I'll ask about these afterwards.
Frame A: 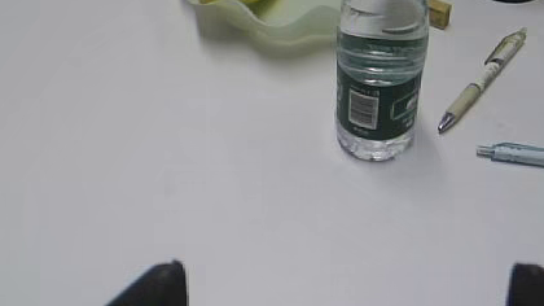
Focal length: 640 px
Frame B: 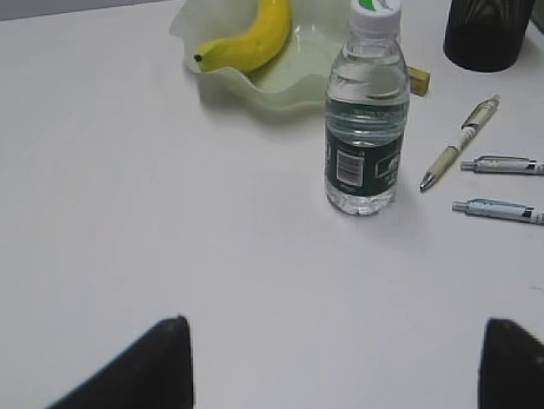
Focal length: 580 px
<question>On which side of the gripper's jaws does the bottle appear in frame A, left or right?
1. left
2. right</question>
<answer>2. right</answer>
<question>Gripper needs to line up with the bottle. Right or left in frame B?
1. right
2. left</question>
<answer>1. right</answer>
